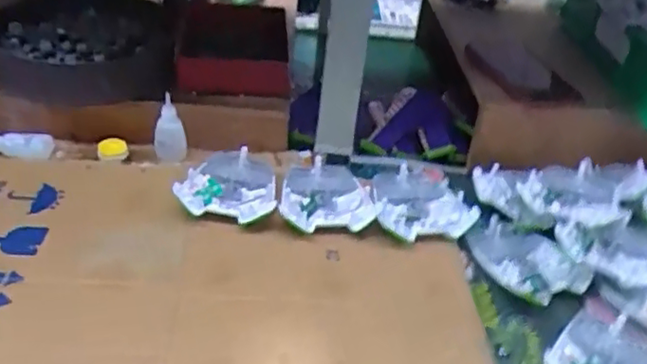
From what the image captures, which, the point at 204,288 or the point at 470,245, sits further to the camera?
the point at 470,245

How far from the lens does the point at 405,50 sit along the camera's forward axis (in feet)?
3.357

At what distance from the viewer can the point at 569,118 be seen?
0.700 meters

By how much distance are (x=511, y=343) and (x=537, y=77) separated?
0.486m

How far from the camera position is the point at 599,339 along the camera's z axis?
0.552 m

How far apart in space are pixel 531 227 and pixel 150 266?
38.0 centimetres

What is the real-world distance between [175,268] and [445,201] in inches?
11.19

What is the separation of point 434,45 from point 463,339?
0.590m

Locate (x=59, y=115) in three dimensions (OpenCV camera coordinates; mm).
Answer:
(-284, -72, 684)

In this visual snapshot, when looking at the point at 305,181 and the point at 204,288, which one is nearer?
the point at 204,288

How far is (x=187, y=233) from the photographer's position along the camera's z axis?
0.604 metres

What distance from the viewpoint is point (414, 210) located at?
2.155 feet

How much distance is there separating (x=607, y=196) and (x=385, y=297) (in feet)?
0.876

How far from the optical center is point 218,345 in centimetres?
51.6

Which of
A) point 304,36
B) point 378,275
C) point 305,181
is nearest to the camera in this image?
point 378,275

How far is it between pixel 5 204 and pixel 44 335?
0.574 feet

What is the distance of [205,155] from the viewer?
70.3cm

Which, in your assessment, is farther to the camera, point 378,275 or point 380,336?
point 378,275

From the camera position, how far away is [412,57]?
1.004 metres

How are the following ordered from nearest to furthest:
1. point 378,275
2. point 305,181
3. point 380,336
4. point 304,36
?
point 380,336, point 378,275, point 305,181, point 304,36

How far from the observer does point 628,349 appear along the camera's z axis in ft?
1.793

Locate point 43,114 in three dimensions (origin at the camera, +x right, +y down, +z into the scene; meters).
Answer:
(-0.301, -0.073, 0.683)

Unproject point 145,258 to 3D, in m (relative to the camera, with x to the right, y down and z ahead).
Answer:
(-0.161, 0.069, 0.575)
